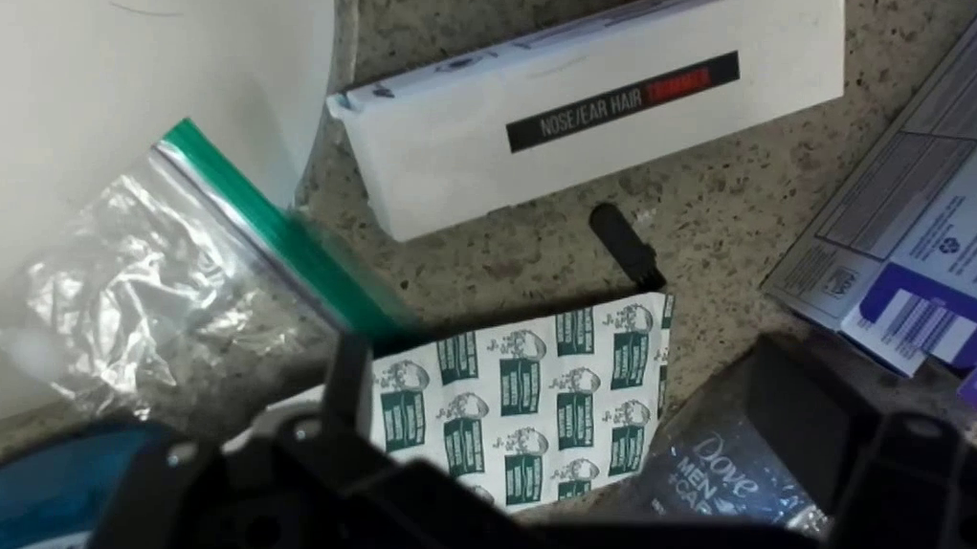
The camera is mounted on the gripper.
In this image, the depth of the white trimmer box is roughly 21 cm.
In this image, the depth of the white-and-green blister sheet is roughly 28 cm.
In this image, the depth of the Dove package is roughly 29 cm.
